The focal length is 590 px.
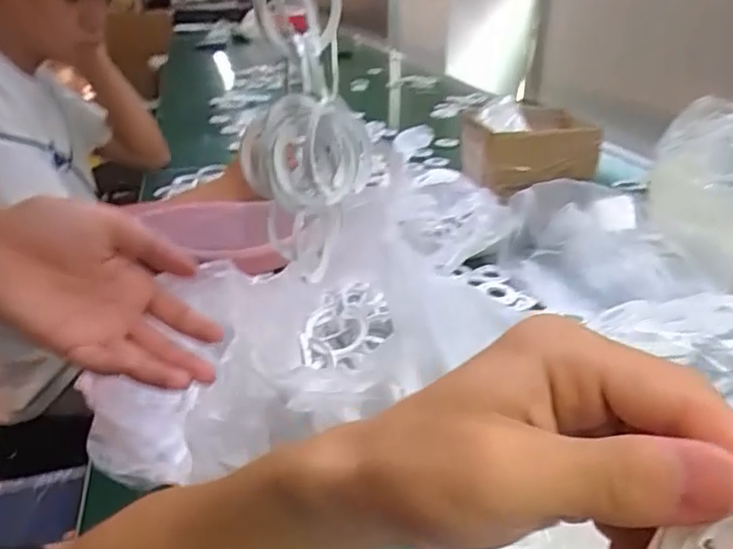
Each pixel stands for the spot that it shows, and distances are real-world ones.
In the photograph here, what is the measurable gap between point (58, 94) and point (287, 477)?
1.00 meters

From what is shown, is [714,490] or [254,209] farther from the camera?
[254,209]

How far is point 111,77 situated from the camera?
36.37 inches

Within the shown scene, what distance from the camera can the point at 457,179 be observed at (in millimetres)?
729

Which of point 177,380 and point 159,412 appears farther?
point 159,412

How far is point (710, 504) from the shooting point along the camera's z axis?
4.81 inches

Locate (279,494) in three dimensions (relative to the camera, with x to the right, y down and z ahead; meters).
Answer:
(-0.029, 0.076, 0.194)

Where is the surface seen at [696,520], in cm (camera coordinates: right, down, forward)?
(7.5, 5.6, 12.4)

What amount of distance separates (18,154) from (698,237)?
0.77 meters

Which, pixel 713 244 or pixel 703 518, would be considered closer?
pixel 703 518

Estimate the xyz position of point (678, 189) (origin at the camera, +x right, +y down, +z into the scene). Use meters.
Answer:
(0.358, -0.095, 0.671)

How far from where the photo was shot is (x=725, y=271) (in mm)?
623

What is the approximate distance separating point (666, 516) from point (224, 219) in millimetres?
666

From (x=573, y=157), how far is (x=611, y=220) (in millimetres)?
123

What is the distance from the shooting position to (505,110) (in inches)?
33.99

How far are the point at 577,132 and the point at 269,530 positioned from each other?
706 mm

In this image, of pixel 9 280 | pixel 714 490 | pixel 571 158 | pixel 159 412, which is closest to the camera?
pixel 714 490

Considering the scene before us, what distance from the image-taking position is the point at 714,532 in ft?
0.41

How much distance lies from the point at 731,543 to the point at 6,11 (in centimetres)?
95.3

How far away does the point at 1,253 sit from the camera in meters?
0.33

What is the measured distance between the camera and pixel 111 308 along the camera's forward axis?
0.37 metres

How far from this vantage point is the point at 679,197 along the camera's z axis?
0.67 meters

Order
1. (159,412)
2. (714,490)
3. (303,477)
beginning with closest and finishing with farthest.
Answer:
1. (714,490)
2. (303,477)
3. (159,412)
